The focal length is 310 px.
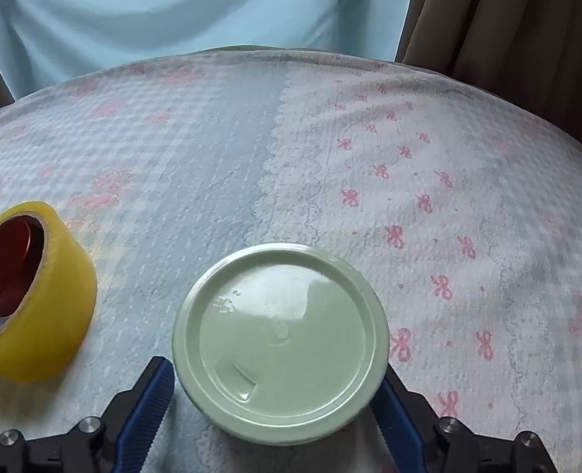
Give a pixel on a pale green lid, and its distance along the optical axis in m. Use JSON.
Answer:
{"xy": [281, 341], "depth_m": 0.087}

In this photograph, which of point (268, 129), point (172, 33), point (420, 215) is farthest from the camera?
point (172, 33)

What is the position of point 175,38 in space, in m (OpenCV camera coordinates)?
(-0.240, -0.454, 0.547)

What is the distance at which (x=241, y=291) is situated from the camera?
0.095 metres

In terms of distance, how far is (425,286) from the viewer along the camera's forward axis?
13.7 cm

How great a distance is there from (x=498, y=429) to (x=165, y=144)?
265 millimetres

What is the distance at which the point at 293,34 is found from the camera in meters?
0.558

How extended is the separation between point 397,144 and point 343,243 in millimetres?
113

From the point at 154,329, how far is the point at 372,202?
13.3 centimetres

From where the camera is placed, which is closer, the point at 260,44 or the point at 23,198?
the point at 23,198

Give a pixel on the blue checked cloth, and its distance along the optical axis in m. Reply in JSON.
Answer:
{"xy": [491, 201], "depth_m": 0.183}

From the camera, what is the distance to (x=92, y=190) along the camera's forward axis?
17.9 centimetres

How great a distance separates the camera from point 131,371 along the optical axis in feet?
0.348

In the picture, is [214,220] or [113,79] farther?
[113,79]

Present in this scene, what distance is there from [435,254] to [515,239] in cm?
7.2

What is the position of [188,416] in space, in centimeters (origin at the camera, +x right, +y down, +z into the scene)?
(-3.8, 6.7, 9.7)

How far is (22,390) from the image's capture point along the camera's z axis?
9.1 cm

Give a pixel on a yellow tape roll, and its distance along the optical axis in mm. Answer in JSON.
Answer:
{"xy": [37, 321], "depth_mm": 88}

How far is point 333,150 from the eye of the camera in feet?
0.672

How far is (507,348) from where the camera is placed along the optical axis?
0.116 metres
